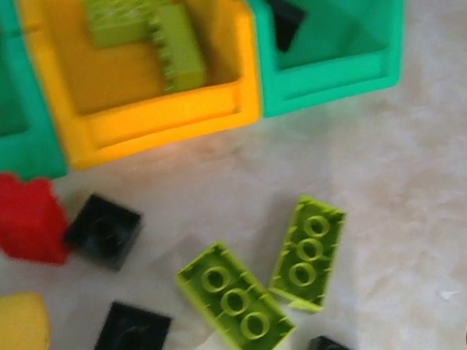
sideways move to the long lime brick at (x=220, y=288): left 0.02 metres
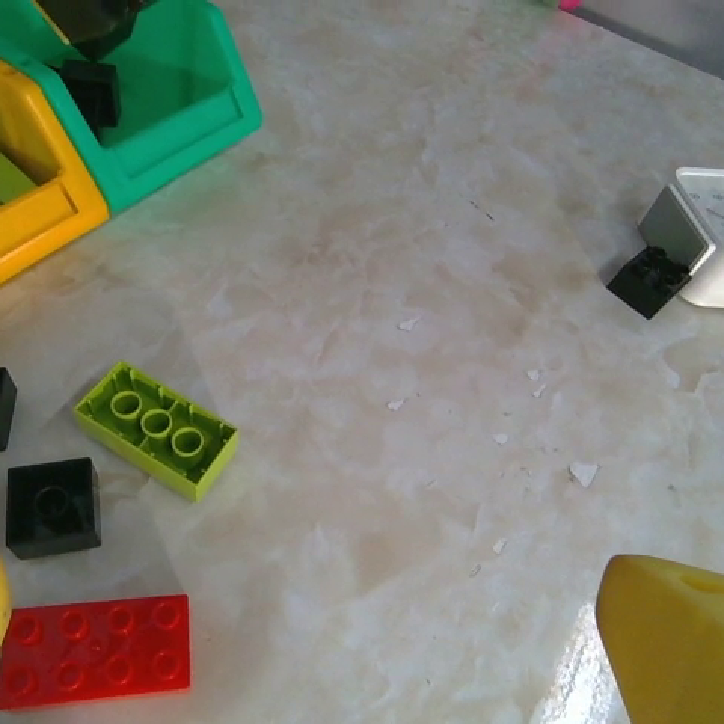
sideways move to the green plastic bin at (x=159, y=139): left 0.08 metres
